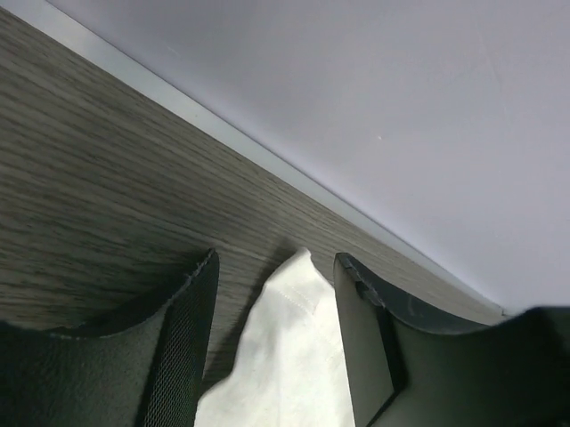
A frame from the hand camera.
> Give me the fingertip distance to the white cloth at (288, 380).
Close to 0.081 meters.
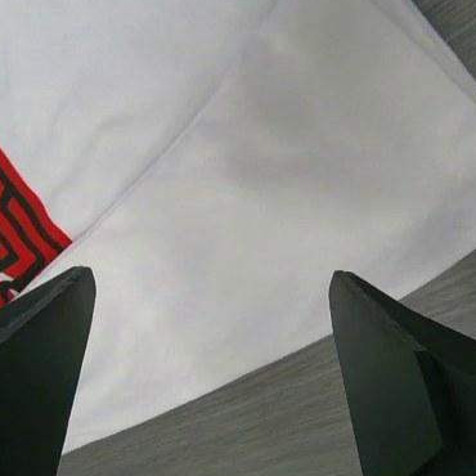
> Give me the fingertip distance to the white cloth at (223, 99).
Close to 0.108 meters.
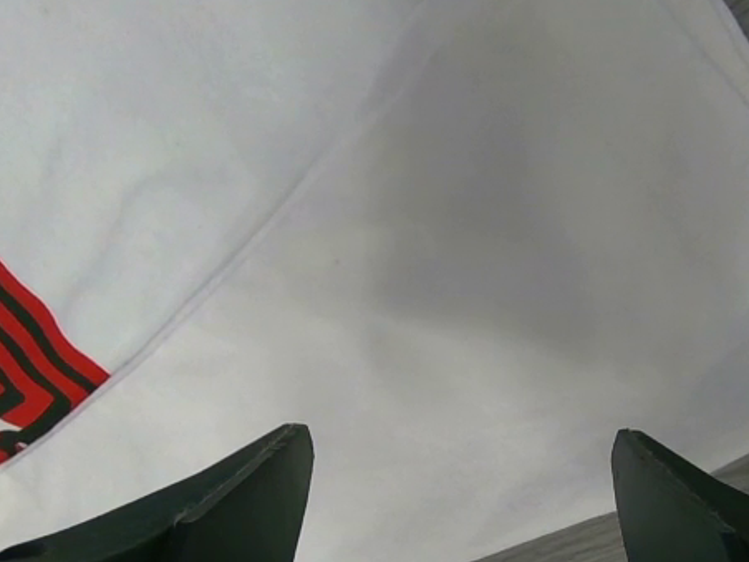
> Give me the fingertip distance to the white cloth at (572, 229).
Close to 0.057 meters.
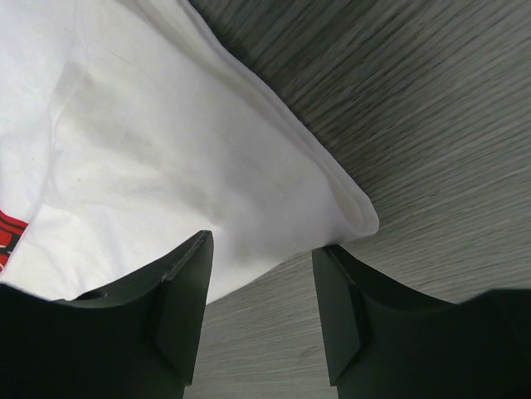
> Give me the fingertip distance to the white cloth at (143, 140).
Close to 0.068 meters.
